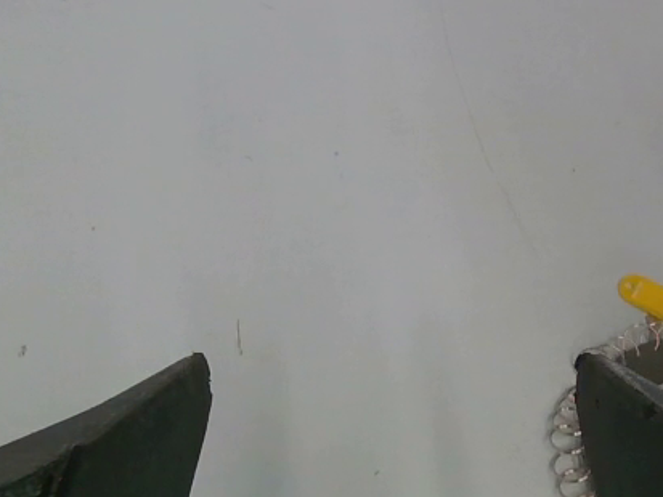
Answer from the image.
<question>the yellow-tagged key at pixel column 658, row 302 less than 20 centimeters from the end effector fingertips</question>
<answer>no</answer>
